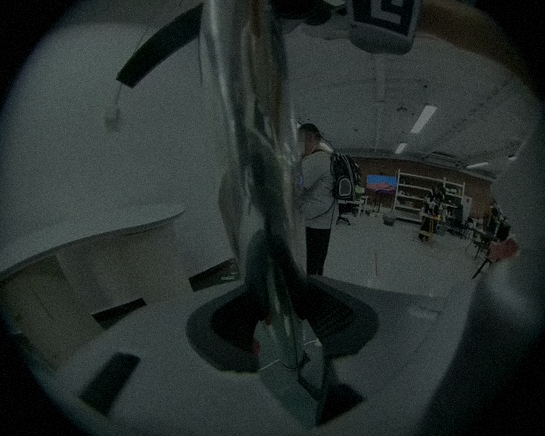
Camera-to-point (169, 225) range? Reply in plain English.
Estimated at 18.2 in.
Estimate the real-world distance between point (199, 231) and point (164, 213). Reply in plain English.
It's about 23.8 in.
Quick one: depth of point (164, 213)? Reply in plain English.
It's 16.9 in away.
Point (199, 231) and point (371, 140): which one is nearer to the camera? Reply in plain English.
The nearer one is point (199, 231).
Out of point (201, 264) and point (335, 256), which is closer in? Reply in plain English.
Looks like point (201, 264).
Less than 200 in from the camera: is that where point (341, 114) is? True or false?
True
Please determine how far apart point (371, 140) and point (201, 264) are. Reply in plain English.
Just about 194.7 in.
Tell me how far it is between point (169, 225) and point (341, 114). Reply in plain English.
137.9 in or so.
